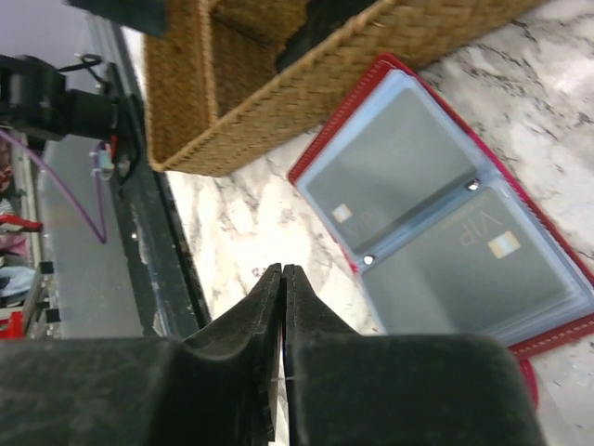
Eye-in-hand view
The camera is separated from point [110, 165] by 55.3 centimeters.
Point [32, 208] has a depth from the camera of 217.4 centimeters.
The direct distance between point [32, 208] and point [110, 165] works out to 209.4 centimeters.
Comparing point [432, 40] and point [194, 33], the more distant object is point [194, 33].
When point [215, 32] and point [455, 247] are compared by camera distance, the farther is point [215, 32].
